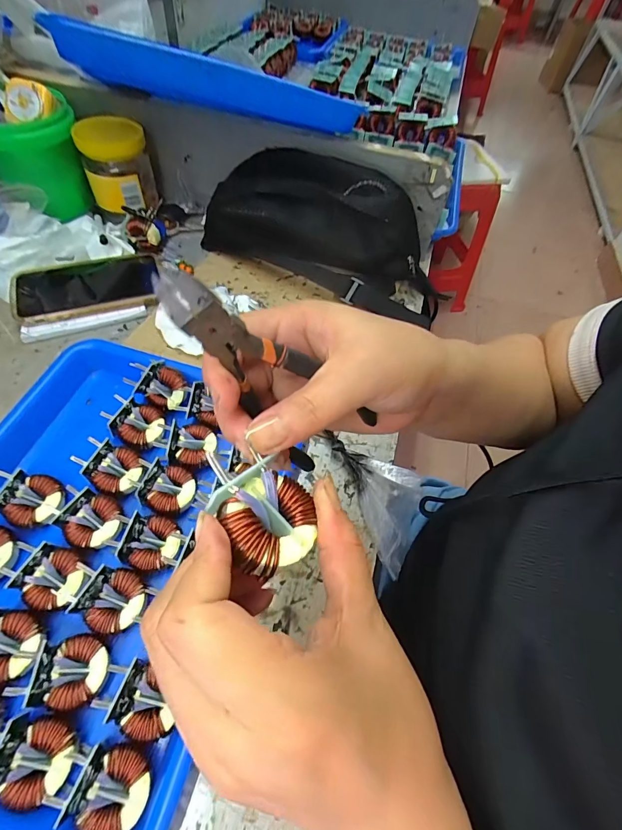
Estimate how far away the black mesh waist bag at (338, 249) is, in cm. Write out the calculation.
Edge pixels: (206, 207), (445, 297)
Real span: about 31.0 cm
Apparent span = sqrt((445 - 206)^2 + (297 - 207)^2) = 255 px
Focal length: about 380 px
Depth = focal length * real span / apparent span = 380 * 31.0 / 255 = 46.2 cm
